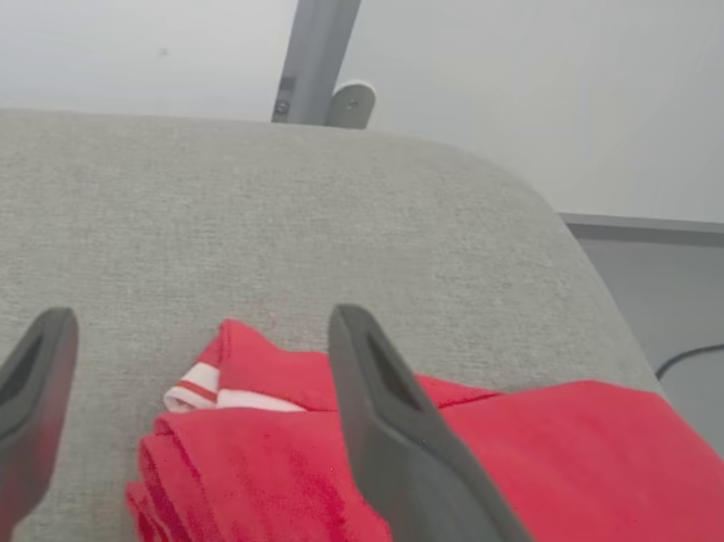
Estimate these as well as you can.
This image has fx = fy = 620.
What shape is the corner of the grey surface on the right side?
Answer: It is smoothly rounded.
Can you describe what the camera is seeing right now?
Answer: A folded or bunched piece of red fabric with some white trim lies on a grey, textured surface with a rounded corner. Two dark grey gripper fingers reach in from the bottom of the view. Behind the surface are pale panels, a grey metal post and part of a dark cable.
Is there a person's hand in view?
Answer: No, there isn't.
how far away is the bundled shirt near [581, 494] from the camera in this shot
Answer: 8.7 in or so.
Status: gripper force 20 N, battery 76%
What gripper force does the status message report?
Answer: 20 N
